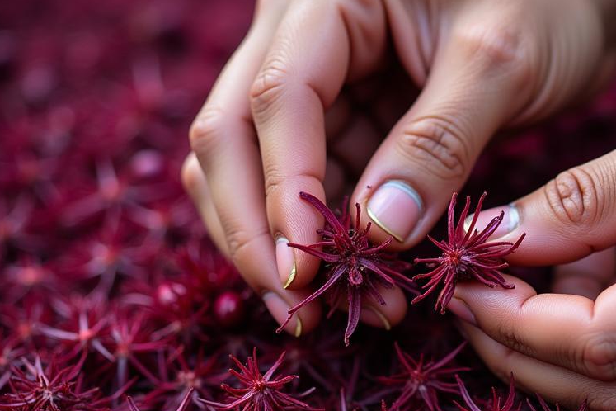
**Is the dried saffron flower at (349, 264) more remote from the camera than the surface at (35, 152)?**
nope

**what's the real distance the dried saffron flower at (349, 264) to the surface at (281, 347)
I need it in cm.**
4.0 cm

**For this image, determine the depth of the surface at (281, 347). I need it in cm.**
29.2 cm

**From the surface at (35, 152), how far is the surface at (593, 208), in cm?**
21.0 cm

